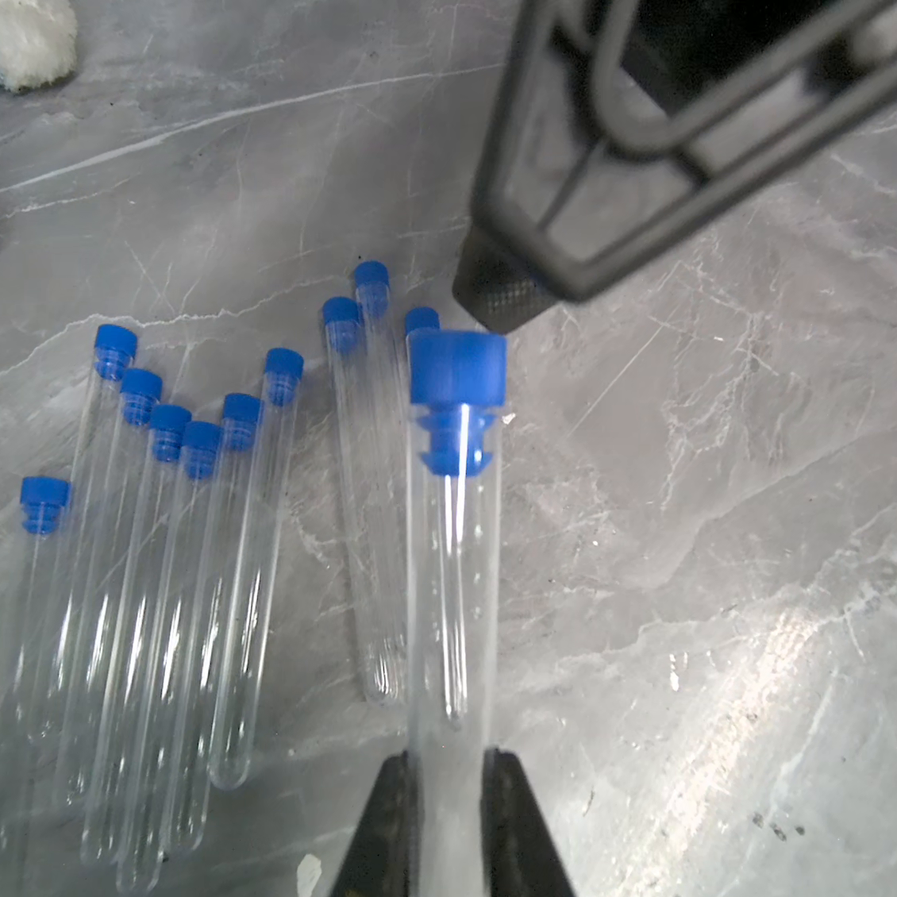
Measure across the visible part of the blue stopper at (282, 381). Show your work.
Physical size ≈ 2.4 cm
Opposite edges: (281, 406), (285, 348)
Size in pixels = sqrt((285 - 281)^2 + (406 - 348)^2) = 58 px
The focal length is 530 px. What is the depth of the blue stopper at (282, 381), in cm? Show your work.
Depth = focal length * physical size / size in pixels = 530 * 2.4 / 58 = 21.9 cm
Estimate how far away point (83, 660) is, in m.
0.205
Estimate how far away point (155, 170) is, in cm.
27.3
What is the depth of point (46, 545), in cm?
21.8
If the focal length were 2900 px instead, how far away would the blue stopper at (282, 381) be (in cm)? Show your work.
Depth = focal length * physical size / size in pixels = 2900 * 2.4 / 58 = 120.0 cm
